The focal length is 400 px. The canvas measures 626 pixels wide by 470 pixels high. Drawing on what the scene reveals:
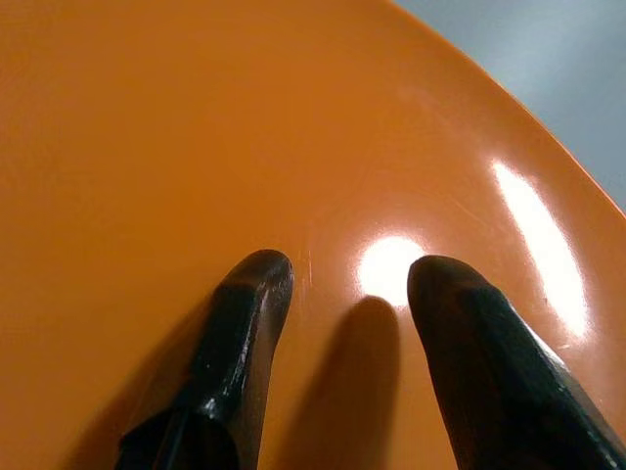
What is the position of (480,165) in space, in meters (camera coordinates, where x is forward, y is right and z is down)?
(0.148, 0.061, -0.025)

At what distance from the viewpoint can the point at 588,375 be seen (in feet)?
0.395

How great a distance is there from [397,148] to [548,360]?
0.094 meters

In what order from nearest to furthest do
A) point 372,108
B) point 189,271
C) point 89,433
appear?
point 89,433, point 189,271, point 372,108

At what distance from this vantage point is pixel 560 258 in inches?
5.43

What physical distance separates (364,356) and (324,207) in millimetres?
46

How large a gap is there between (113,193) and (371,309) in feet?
0.251

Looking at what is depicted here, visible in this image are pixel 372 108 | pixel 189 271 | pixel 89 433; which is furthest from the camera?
pixel 372 108

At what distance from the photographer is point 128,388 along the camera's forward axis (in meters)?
0.087

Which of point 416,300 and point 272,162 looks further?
point 272,162

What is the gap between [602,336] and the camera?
12.7 centimetres

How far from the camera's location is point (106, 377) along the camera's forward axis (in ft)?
0.283

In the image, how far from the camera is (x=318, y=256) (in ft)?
0.377

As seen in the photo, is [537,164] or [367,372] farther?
[537,164]

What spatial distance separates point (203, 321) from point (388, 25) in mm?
141

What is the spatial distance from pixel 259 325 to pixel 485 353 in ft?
0.124

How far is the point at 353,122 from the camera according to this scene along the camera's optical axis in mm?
139

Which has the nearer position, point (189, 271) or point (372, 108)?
point (189, 271)

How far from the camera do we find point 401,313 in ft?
0.376

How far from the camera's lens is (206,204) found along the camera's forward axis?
112mm

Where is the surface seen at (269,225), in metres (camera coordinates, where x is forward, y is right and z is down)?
(0.115, -0.014, -0.002)

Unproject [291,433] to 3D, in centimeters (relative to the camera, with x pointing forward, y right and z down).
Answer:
(9.2, -0.6, 4.6)

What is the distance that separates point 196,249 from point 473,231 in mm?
91
